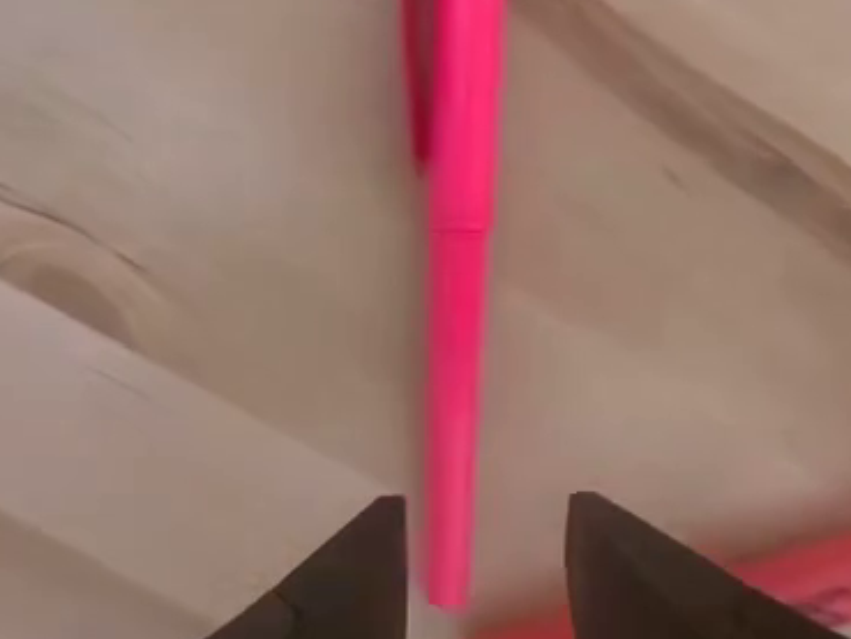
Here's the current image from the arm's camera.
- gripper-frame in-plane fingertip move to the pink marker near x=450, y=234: 5 mm to the left / 36 mm up
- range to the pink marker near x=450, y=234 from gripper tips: 53 mm
